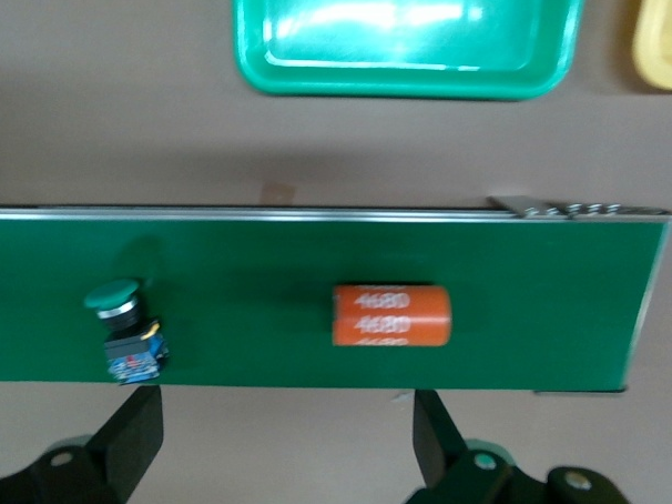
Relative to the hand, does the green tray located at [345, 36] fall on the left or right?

right

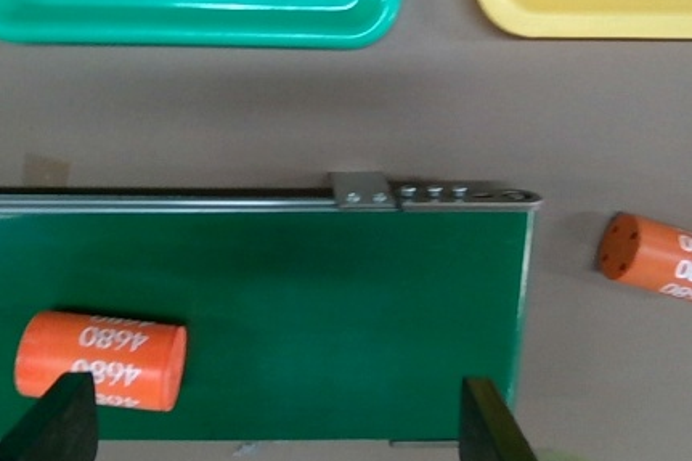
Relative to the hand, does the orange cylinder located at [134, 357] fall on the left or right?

left

